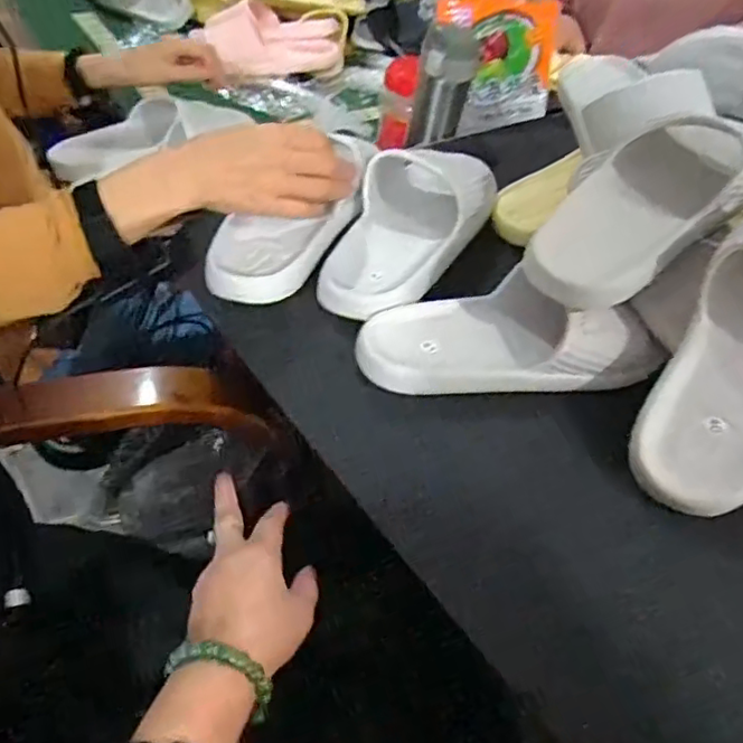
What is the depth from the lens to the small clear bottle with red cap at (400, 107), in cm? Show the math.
Opposite edges: (405, 55), (389, 148)
Real size across the line of sight ≈ 12.8 cm
Apparent size = √((405 - 389)² + (148 - 55)²) = 94 px
Focal length ≈ 660 px
Depth = focal length · real size / apparent size = 660 · 12.8 / 94 = 89.9 cm
